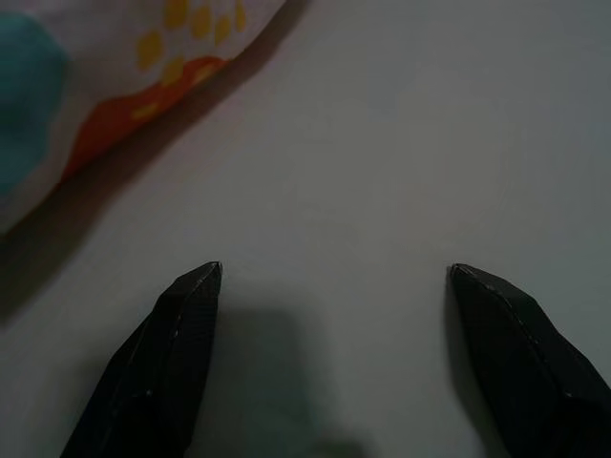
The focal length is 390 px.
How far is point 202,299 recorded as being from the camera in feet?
0.301

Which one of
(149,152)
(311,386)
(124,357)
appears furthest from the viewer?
(149,152)

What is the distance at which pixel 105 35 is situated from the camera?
95 millimetres

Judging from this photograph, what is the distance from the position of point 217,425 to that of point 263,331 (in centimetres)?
2.5

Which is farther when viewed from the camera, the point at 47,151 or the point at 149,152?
the point at 149,152

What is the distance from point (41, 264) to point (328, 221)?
8.8 cm

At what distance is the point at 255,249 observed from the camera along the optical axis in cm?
12.0

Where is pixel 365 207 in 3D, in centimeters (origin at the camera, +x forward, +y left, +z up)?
(12.8, -2.0, 0.6)

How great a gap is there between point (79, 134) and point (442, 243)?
0.113 metres

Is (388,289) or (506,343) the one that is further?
(388,289)

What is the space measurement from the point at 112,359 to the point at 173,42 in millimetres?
90

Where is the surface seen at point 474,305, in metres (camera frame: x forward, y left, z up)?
(0.093, -0.042, -0.020)

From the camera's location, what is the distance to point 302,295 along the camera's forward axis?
0.368 feet

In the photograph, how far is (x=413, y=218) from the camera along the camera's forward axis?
0.411ft

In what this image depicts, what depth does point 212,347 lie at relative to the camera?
10.1 cm

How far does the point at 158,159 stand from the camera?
14.3 centimetres

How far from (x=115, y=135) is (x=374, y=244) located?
0.088m

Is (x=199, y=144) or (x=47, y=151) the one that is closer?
(x=47, y=151)

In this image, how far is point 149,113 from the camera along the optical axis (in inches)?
5.07

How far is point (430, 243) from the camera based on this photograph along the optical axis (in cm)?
12.0

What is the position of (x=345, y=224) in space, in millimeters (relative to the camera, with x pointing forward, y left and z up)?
(123, -13, 0)

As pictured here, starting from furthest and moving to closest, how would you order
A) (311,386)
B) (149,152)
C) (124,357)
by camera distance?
1. (149,152)
2. (311,386)
3. (124,357)

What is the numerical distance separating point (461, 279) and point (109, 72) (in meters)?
0.111
